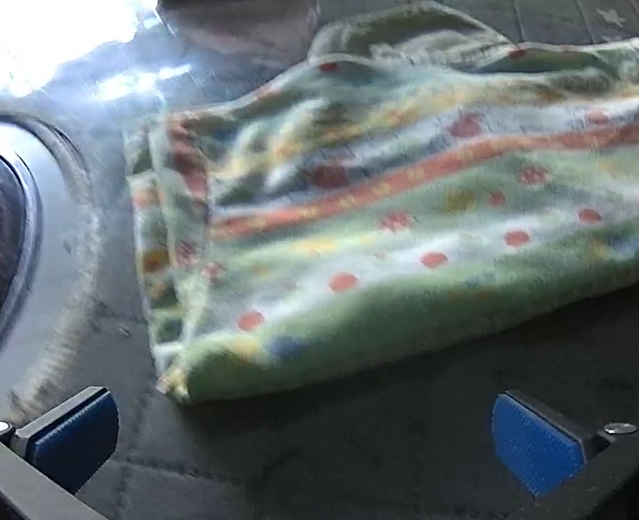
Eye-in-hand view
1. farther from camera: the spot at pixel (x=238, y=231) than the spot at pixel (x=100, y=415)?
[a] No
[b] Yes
b
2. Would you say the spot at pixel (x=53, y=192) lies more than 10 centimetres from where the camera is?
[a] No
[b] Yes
b
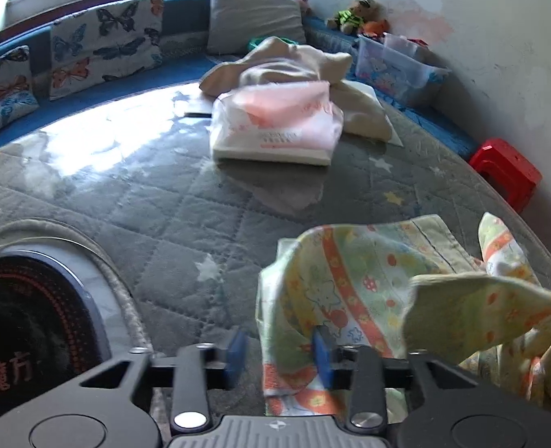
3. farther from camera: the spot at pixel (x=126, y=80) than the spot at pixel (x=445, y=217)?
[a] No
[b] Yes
b
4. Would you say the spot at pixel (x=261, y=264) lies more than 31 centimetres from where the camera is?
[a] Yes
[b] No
b
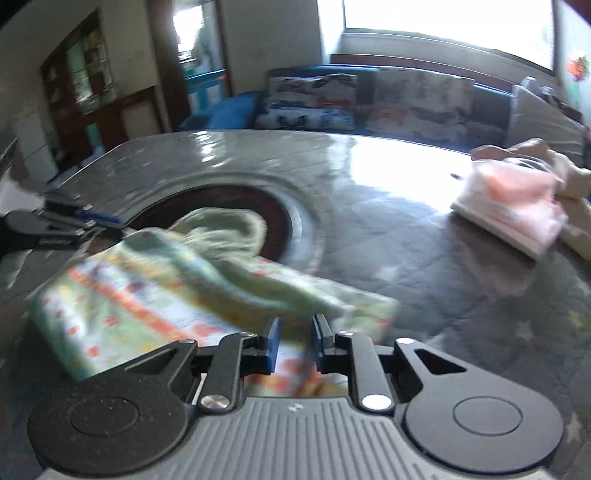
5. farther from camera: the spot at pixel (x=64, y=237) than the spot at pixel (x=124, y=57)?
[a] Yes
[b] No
b
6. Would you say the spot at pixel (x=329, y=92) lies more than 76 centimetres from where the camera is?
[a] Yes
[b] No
a
